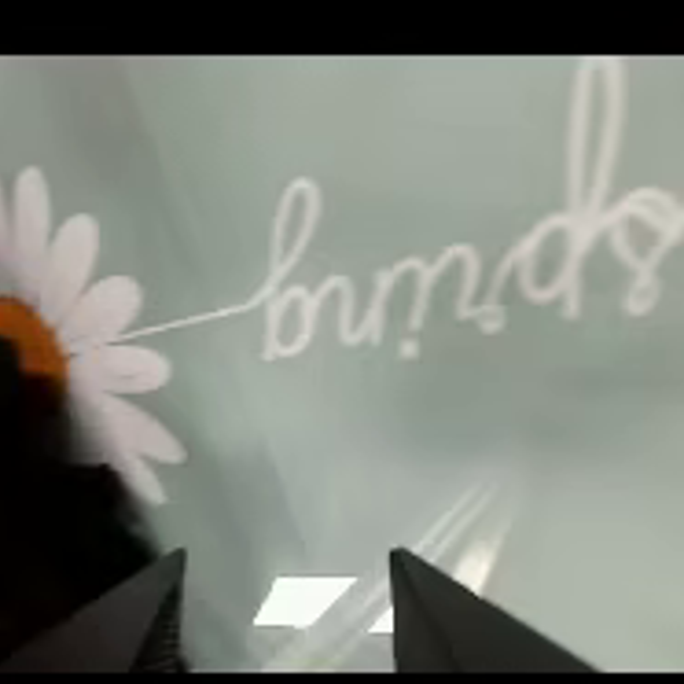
**Question:** What's nearer the camera in this picture, the surface at (479, 498) or the surface at (49, 638)?
A: the surface at (49, 638)
B: the surface at (479, 498)
**Answer:** A

**Question:** What's nearer the camera in this picture, the surface at (321, 571) or the surface at (641, 340)?
A: the surface at (321, 571)
B: the surface at (641, 340)
**Answer:** B

**Question:** What's nearer the camera in this picture, the surface at (237, 233) or the surface at (531, 273)?
A: the surface at (237, 233)
B: the surface at (531, 273)
**Answer:** B

**Question:** Let me know whether the surface at (450, 285) is farther from the camera than 0.09 meters.
A: No
B: Yes
**Answer:** B

